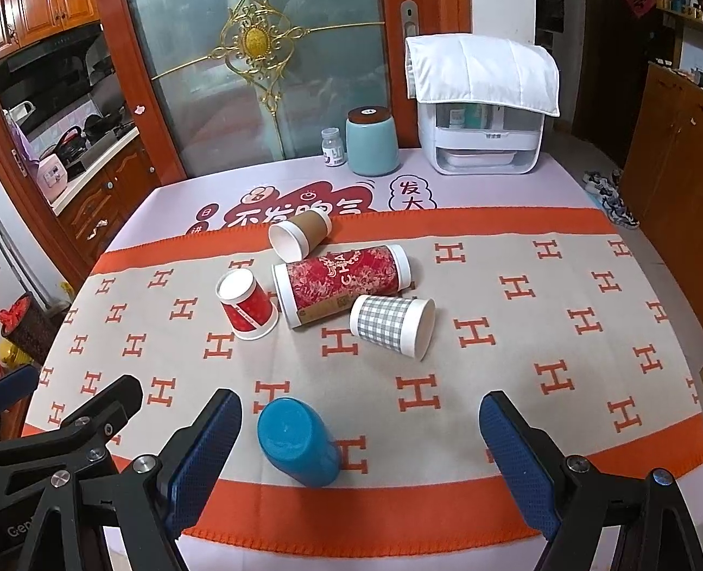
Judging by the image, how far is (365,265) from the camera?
16.74 inches

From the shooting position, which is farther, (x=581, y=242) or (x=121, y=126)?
(x=121, y=126)

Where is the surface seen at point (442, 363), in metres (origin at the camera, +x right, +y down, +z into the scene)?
(0.113, 0.095, 0.392)

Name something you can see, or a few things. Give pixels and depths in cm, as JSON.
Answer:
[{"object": "blue plastic cup", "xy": [298, 443], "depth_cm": 24.8}, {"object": "tall red patterned cup", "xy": [343, 283], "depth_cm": 41.6}, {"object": "brown cup", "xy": [300, 237], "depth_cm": 50.4}, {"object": "grey checked cup", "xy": [393, 327], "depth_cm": 36.9}, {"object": "small red paper cup", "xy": [247, 305], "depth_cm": 41.8}]

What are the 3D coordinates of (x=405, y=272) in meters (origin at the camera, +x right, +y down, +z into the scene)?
(0.071, -0.018, 0.438)

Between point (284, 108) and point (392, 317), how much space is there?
27.16 inches

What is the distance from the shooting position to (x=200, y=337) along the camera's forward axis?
0.467 meters

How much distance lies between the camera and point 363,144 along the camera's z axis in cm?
65.8

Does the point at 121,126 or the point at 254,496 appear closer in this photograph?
the point at 254,496

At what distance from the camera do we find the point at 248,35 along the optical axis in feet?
2.004

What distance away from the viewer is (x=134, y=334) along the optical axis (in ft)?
1.607

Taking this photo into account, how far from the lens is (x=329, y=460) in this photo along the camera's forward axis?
281mm

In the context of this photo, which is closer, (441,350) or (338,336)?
(441,350)

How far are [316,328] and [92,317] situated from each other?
1.654ft

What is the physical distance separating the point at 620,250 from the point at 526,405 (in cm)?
39.7

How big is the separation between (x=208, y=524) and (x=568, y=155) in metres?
3.183

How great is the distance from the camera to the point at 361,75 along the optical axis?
2.345 feet

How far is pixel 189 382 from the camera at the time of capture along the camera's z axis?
415 mm
